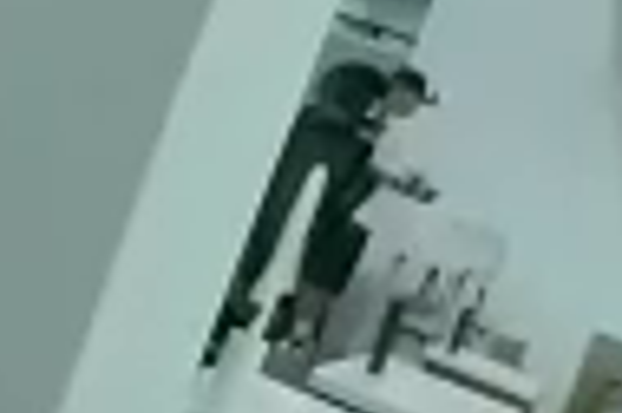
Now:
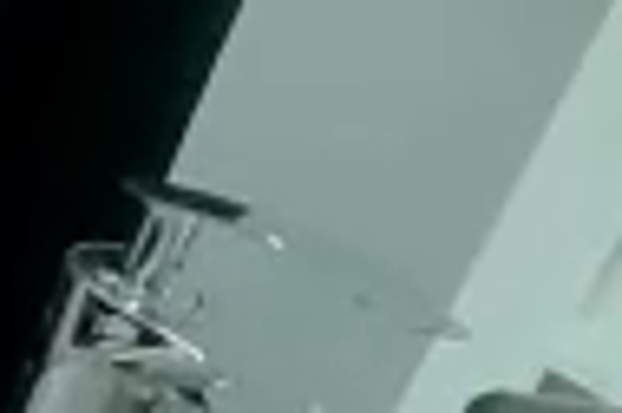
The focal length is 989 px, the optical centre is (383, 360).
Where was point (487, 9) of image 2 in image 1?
[34, 208]
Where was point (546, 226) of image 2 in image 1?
[115, 383]
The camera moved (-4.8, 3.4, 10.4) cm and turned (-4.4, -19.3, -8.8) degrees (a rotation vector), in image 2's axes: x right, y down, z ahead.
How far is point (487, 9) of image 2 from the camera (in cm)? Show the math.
Match in image 1: (34, 208)
Lens distortion: too large to triangulate
Estimated depth ≈ 54.0 cm
